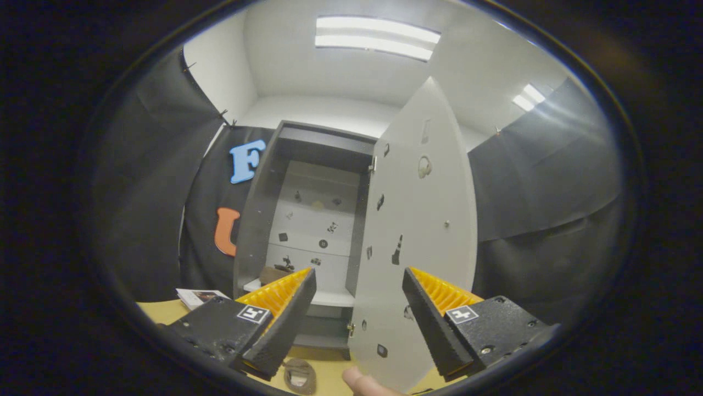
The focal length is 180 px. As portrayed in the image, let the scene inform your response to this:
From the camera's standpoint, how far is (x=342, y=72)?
4.161ft

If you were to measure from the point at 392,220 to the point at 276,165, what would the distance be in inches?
19.48

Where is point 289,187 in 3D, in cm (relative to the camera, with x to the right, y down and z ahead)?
(-30.8, -6.1, 76.6)

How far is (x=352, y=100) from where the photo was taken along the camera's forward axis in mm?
1663

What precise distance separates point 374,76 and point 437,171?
5.530ft

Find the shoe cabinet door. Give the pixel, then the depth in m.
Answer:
(420, 231), 0.261 m

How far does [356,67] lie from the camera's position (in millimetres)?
1196

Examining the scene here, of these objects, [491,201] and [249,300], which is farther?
[491,201]

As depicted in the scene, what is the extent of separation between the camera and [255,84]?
1.312 m

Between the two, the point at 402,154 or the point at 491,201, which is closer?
the point at 402,154

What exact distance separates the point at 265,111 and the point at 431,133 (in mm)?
1808

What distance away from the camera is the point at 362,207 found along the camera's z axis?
2.187ft

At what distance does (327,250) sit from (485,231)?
0.884 metres

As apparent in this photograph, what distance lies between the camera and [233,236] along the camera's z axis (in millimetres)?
764

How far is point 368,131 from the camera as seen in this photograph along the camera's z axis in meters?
1.483

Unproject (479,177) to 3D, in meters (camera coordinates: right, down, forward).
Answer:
(0.802, -0.165, 0.939)

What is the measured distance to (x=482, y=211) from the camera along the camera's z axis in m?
0.874

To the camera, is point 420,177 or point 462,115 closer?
point 420,177
